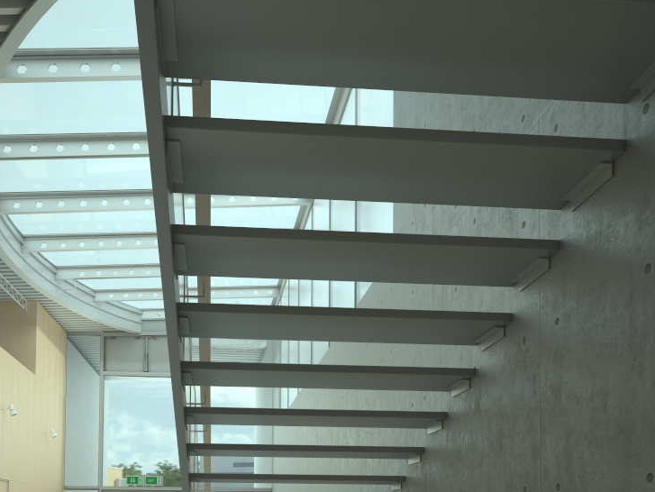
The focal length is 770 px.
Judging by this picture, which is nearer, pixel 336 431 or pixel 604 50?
pixel 604 50

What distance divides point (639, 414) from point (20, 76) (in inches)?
283

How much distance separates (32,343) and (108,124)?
6.38 m

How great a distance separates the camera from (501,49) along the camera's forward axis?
2.57m

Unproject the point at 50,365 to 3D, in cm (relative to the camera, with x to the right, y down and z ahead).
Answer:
(-565, 230, 1546)

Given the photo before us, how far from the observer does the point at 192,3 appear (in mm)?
2344

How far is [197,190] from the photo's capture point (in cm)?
304

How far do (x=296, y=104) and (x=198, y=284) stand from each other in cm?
514

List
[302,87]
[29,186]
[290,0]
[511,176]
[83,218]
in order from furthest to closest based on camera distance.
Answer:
[83,218] → [29,186] → [302,87] → [511,176] → [290,0]

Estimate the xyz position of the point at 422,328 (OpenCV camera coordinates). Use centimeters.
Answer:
(45, 38, 372)

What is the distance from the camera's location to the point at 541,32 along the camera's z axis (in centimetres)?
251

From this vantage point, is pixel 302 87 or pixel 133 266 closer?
pixel 302 87

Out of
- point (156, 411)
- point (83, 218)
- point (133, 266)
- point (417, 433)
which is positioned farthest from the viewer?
point (156, 411)

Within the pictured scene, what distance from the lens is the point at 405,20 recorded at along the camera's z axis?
2.44 meters

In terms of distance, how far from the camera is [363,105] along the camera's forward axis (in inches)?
318

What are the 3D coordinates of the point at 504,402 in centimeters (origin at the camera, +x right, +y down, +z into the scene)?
(83, 71, 358)

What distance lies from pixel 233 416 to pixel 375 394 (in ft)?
7.55

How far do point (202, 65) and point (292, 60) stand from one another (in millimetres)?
276

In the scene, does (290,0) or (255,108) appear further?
(255,108)

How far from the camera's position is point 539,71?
268 cm

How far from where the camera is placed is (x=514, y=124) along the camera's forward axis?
12.7ft

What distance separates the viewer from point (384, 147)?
2762 millimetres

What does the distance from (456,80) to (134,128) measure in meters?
7.52
